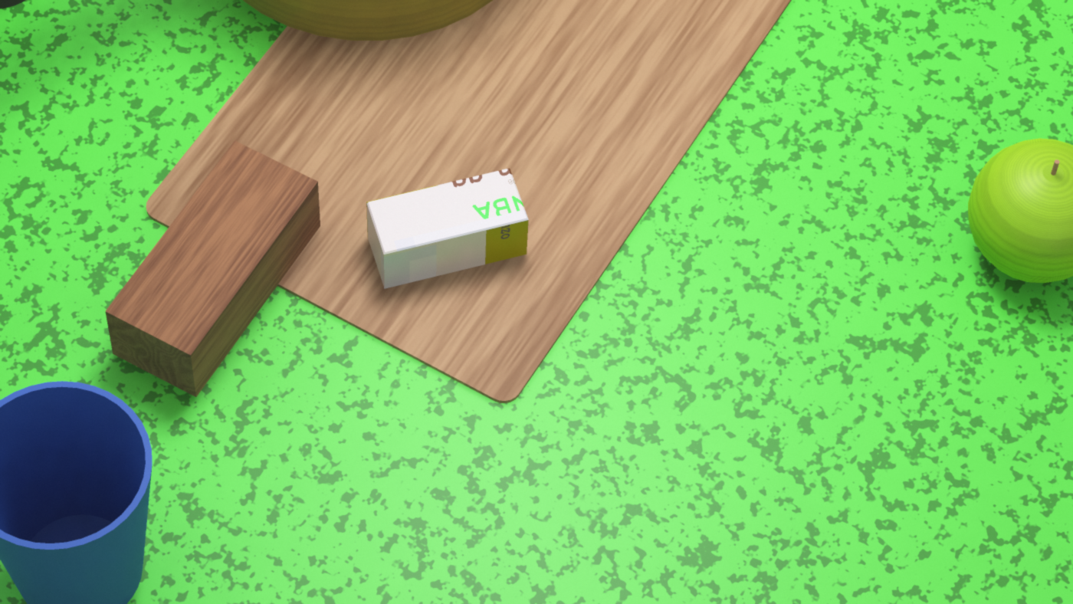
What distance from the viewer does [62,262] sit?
4.866 ft

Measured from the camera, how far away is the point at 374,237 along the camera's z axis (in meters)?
1.468

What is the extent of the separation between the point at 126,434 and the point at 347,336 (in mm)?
167

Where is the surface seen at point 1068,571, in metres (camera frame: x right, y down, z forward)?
(0.256, 0.130, 1.410)

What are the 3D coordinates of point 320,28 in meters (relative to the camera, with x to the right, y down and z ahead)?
(-0.115, -0.145, 1.554)

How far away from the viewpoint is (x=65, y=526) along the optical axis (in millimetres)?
1401

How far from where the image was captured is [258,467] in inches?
56.11

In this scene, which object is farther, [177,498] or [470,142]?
[470,142]

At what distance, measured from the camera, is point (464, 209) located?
146.5 cm

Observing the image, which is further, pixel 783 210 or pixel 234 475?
pixel 783 210

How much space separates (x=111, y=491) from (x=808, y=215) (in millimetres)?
390

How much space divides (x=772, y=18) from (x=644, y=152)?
115 mm

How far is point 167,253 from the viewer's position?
143.7 cm

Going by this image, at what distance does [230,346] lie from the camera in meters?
1.453

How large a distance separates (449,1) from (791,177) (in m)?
0.203

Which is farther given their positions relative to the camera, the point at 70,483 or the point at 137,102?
the point at 137,102

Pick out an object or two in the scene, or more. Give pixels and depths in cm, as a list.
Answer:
- cup (73,494): 139.0 cm

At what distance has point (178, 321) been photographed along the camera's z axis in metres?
1.417
